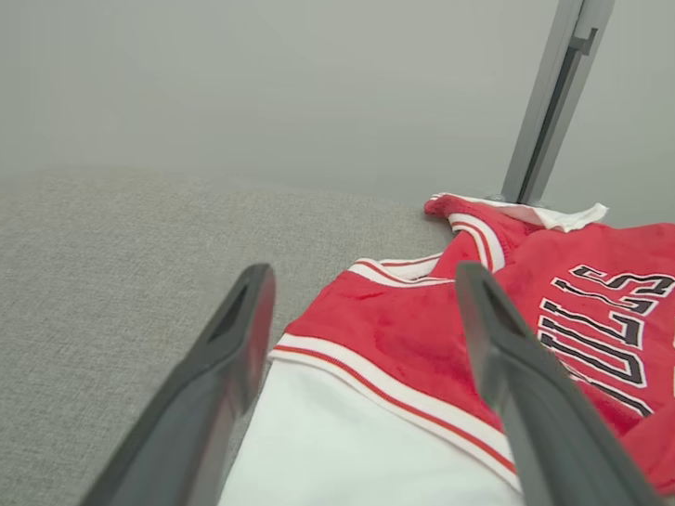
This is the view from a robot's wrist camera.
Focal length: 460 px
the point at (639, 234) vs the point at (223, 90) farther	the point at (223, 90)
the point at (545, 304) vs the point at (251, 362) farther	the point at (545, 304)
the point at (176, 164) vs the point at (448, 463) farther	the point at (176, 164)
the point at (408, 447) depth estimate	196 millimeters
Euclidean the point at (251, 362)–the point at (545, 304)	246 millimeters
